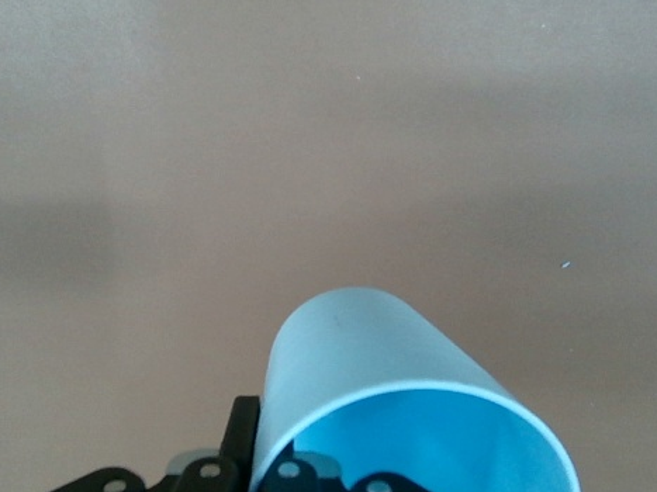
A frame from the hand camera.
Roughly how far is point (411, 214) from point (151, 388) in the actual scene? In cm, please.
27.9 centimeters
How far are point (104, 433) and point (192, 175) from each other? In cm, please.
26.4 centimeters
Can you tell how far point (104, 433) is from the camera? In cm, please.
49.8 centimeters
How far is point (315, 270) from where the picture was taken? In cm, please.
46.5 centimeters
